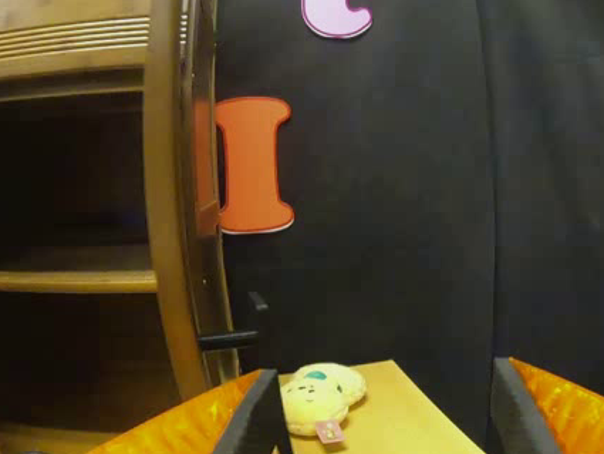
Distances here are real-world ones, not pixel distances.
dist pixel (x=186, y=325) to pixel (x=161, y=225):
45 millimetres
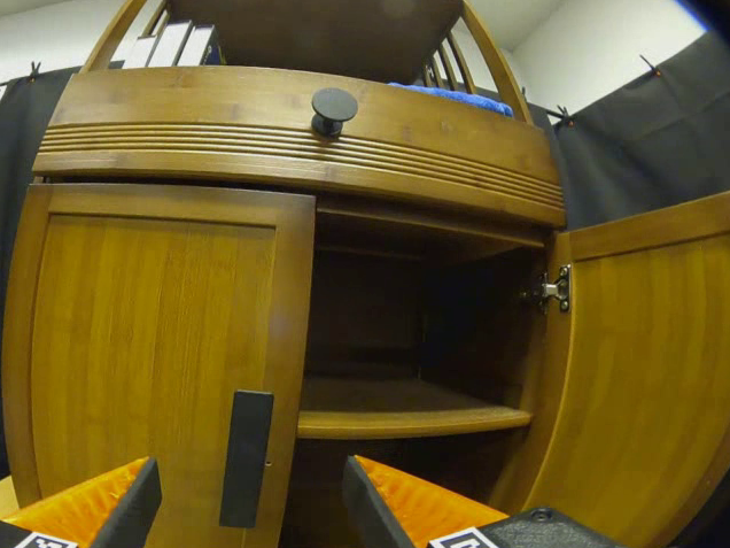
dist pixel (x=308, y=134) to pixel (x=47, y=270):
274 millimetres
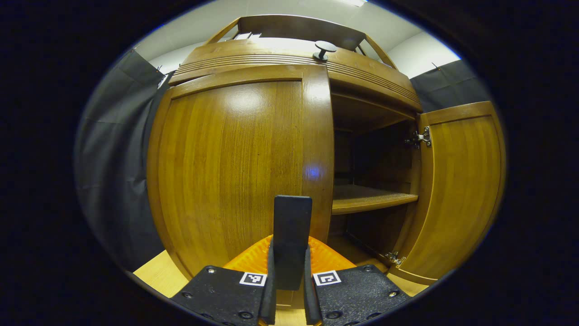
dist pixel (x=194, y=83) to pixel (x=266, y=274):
285 millimetres
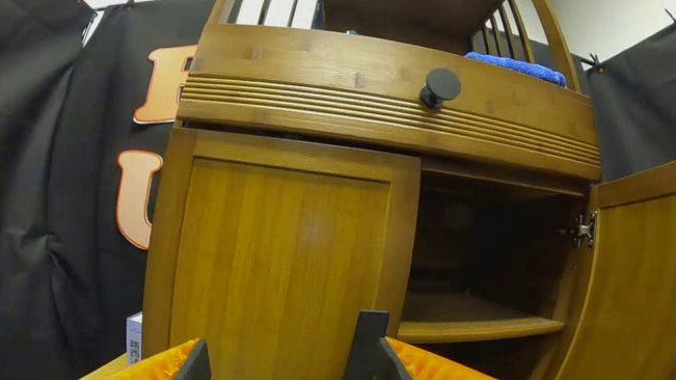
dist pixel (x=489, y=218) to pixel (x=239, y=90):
584 millimetres
